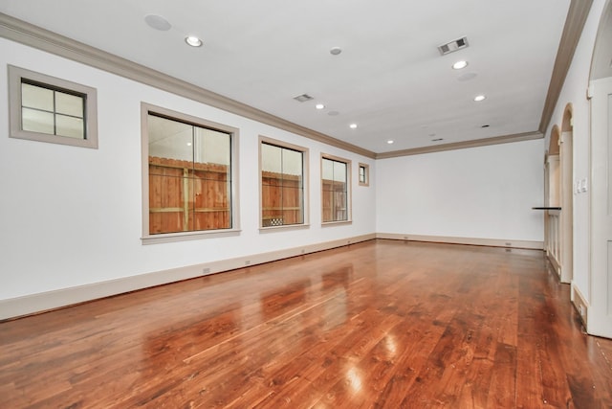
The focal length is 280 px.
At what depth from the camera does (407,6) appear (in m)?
2.55

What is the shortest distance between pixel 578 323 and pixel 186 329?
11.8 ft

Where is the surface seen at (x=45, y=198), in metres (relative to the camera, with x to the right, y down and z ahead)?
(-2.79, -0.06, 2.95)

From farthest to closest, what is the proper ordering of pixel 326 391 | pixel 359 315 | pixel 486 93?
pixel 486 93 → pixel 359 315 → pixel 326 391

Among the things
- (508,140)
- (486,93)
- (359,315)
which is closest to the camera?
(359,315)

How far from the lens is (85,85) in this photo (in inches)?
128

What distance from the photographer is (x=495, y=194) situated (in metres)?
7.36

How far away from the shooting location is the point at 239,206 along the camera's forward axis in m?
4.98

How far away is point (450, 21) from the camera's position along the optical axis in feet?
9.11

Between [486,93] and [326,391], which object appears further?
[486,93]

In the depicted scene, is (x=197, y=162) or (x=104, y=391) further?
(x=197, y=162)

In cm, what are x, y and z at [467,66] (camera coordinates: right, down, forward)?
(213, -182, 364)

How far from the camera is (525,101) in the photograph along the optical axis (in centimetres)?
483

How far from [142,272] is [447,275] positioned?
4454 millimetres

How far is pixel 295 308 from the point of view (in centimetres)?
295

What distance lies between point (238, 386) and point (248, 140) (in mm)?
4266

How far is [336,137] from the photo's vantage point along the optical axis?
7.26 meters

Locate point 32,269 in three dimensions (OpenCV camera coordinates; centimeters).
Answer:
(-284, 68, 286)

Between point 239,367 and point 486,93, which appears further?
point 486,93

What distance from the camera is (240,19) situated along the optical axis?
275 centimetres

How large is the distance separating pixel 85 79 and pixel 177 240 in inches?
90.5

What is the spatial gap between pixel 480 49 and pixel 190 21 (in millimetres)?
3250

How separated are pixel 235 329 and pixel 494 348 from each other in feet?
6.88
